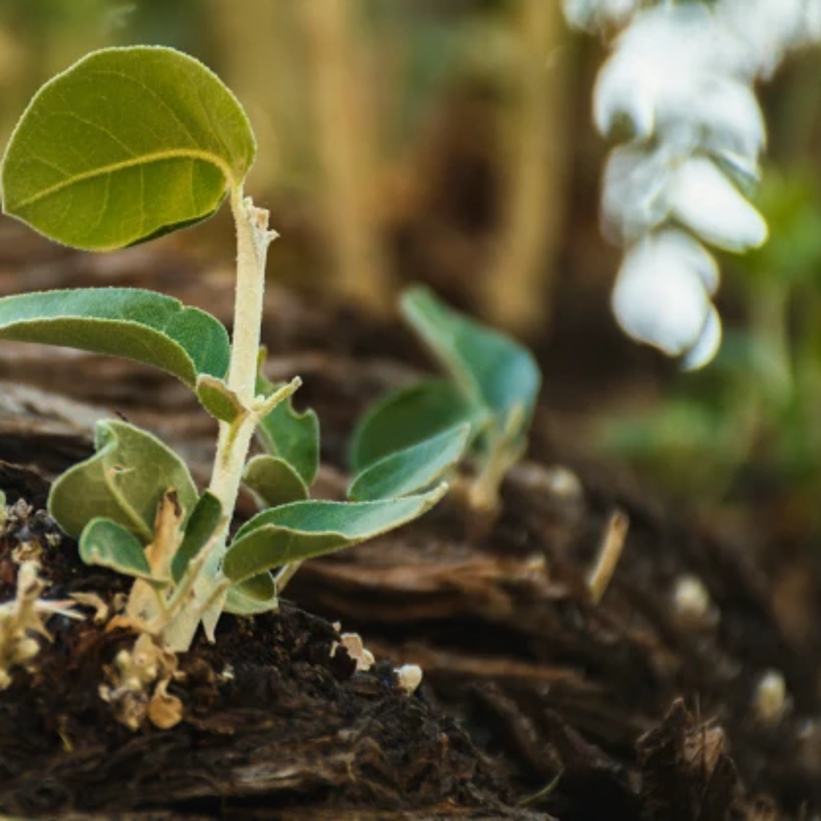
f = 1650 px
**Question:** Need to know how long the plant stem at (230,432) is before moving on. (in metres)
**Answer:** 0.053 metres

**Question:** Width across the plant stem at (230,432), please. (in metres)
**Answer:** 0.004 metres

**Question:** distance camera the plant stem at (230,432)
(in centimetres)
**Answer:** 19.6 centimetres

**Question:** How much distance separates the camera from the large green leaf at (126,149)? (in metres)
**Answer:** 0.197 metres

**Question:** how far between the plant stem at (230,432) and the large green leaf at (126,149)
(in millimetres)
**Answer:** 36 millimetres

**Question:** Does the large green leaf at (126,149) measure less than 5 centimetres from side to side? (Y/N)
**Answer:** Y

